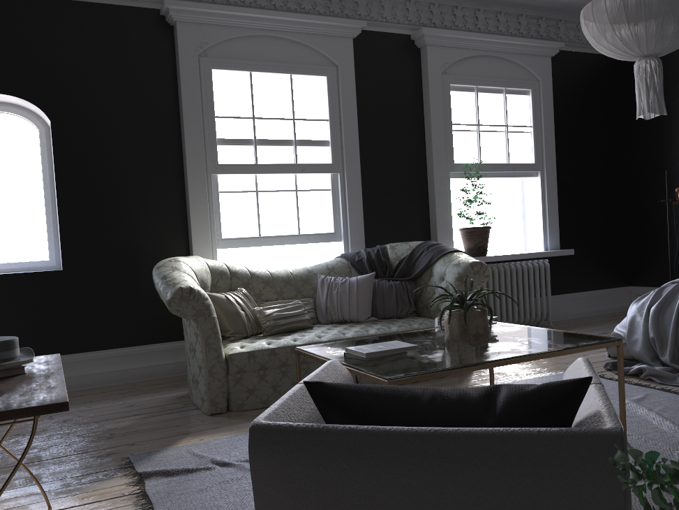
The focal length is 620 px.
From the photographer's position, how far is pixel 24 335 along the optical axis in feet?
17.5

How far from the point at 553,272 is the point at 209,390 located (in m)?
5.20

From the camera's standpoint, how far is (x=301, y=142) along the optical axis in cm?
638

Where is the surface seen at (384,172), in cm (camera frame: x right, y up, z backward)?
(50, 91, -690)

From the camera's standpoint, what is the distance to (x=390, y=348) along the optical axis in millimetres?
3099

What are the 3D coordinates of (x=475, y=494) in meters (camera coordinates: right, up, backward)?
(0.25, -0.44, -1.12)

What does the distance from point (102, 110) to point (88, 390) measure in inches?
99.0

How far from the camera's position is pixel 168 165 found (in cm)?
587

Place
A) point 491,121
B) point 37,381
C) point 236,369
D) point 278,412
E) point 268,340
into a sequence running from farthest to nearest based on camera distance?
point 491,121 > point 268,340 > point 236,369 > point 37,381 > point 278,412

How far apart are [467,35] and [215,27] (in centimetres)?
288

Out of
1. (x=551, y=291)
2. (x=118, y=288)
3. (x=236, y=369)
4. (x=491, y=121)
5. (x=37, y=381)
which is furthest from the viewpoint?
(x=551, y=291)

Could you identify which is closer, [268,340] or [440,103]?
[268,340]

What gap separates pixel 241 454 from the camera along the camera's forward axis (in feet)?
11.4

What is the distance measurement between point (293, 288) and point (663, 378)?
3078mm

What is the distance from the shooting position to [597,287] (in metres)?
8.30

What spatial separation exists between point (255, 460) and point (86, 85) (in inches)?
204

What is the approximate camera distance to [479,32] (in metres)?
7.46

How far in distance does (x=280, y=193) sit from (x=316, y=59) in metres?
1.44

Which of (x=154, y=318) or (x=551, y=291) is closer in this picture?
(x=154, y=318)

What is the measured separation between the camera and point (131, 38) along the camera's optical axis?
5.75m

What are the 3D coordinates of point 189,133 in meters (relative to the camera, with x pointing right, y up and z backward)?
(-1.41, 1.14, -5.83)

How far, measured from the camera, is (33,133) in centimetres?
569
